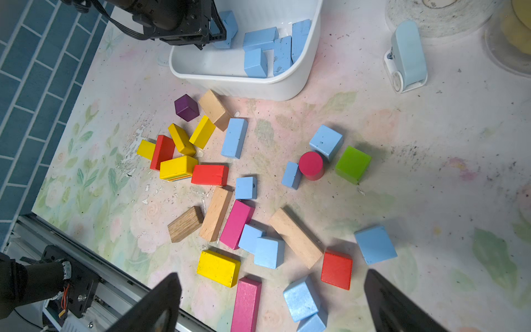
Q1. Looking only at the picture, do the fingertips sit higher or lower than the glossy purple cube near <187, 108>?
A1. The fingertips are lower in the picture.

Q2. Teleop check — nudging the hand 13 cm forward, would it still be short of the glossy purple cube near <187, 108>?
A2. yep

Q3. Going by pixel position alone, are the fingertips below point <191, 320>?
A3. Nope.

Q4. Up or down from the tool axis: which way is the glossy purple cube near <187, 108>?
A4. Move the gripper up.

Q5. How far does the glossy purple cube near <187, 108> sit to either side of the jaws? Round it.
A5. That's 15 cm to the left.

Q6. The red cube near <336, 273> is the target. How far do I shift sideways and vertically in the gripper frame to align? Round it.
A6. It's 7 cm to the right and 9 cm down.

